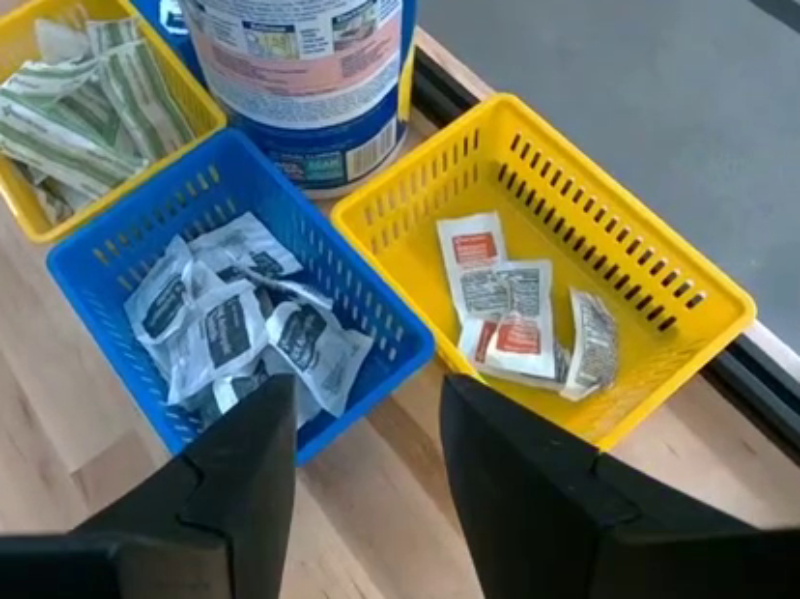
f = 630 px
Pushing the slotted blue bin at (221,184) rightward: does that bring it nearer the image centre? yes
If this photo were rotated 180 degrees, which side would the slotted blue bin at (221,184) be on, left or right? right
